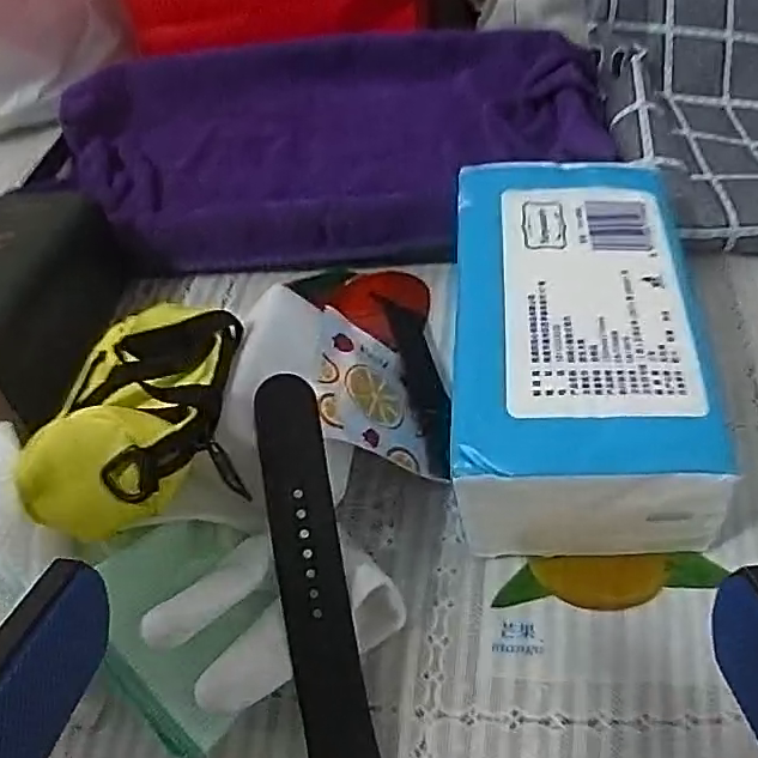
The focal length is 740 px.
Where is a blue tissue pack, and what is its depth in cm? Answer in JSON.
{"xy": [592, 440], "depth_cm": 21.4}
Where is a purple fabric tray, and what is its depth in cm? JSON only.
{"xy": [326, 147], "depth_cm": 43.6}
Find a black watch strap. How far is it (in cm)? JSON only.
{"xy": [326, 666], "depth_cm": 20.8}
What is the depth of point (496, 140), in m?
0.41
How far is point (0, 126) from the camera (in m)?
0.50
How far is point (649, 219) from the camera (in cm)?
27.6
